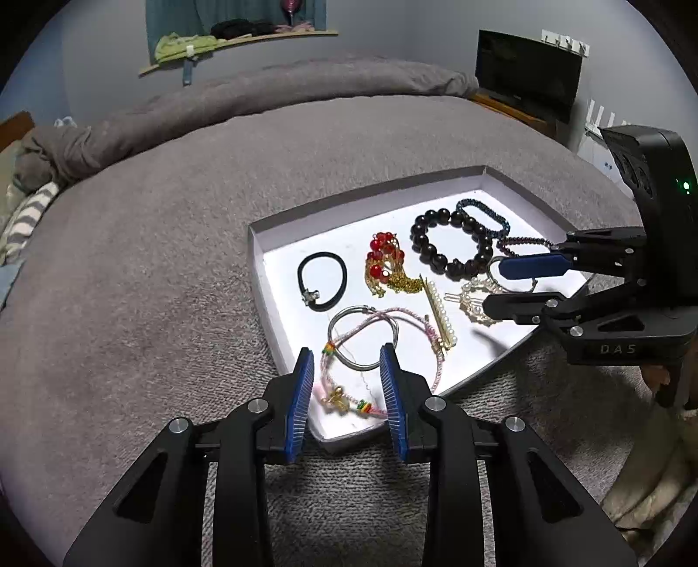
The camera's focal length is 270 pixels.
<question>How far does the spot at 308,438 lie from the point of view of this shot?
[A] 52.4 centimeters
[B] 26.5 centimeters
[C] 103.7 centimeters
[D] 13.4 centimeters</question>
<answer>D</answer>
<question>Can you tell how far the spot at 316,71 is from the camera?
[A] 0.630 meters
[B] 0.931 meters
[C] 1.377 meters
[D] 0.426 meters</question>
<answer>A</answer>
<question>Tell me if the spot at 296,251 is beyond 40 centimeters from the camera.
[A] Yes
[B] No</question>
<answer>B</answer>
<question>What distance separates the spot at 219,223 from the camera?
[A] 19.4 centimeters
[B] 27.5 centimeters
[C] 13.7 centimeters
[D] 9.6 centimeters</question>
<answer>B</answer>
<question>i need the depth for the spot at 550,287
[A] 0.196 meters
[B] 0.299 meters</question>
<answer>A</answer>
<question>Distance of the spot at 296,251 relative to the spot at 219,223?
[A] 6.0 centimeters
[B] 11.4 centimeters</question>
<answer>B</answer>
